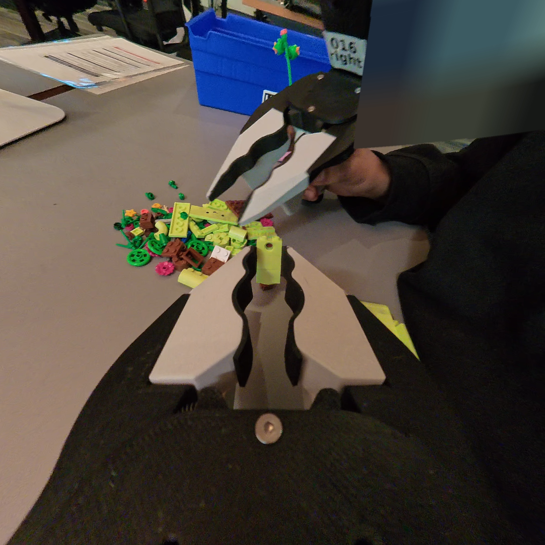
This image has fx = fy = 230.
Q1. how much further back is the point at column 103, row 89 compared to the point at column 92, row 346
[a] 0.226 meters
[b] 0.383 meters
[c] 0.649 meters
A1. [a] 0.226 meters

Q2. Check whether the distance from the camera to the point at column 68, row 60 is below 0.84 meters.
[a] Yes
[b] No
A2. [a] Yes

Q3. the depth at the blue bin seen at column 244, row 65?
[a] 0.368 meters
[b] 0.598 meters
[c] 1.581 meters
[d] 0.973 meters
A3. [a] 0.368 meters

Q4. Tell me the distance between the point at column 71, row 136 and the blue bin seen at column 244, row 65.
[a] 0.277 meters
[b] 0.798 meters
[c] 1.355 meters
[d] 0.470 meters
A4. [a] 0.277 meters

